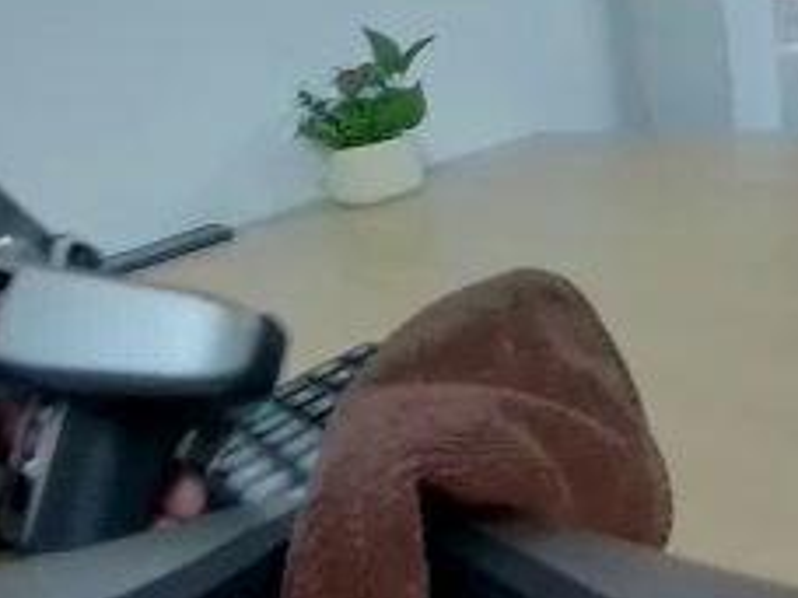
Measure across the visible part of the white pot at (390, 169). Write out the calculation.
Real size ≈ 12.1 cm
Edge pixels: (331, 183), (420, 162)
Size in the image = √((420 − 331)² + (183 − 162)²) = 91 px
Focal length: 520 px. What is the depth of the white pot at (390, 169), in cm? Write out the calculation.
Distance from the camera = focal length × real size ÷ size in the image = 520 × 12.1 ÷ 91 = 69.1 cm
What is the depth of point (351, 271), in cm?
44.9
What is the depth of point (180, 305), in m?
0.132
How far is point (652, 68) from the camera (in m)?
1.284
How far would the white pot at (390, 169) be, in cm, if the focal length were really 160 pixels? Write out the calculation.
Distance from the camera = focal length × real size ÷ size in the image = 160 × 12.1 ÷ 91 = 21.3 cm
